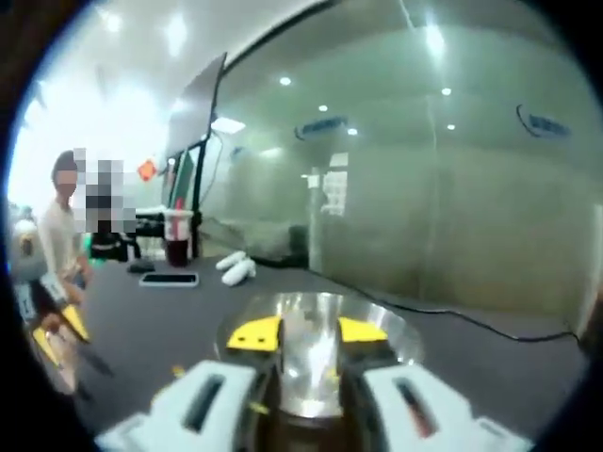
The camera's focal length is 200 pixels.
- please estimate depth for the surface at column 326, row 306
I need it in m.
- 0.243 metres
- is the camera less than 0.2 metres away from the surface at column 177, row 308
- no
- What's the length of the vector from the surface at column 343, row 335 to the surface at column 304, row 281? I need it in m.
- 0.496 metres
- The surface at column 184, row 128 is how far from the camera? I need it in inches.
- 26.8 inches
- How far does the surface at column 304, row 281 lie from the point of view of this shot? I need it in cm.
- 56.9 centimetres
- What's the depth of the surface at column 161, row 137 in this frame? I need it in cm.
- 256.8 centimetres
